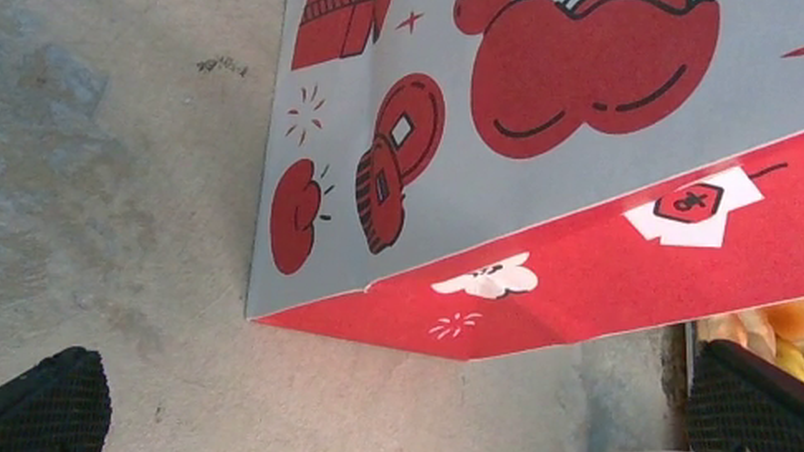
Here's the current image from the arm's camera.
Based on the wrist camera, what up or down move of the end effector aligns it with the bag at (573, 5)? A rough figure will do.
Around 4 cm up, I think.
Checking alignment with the bag at (573, 5): does the arm go left or right?
Right, no doubt.
Ignoring left-right and up-down, how far ahead of the fingers along the gripper's axis is the bag at (573, 5)? A rough figure will do.
Estimated 8 cm.
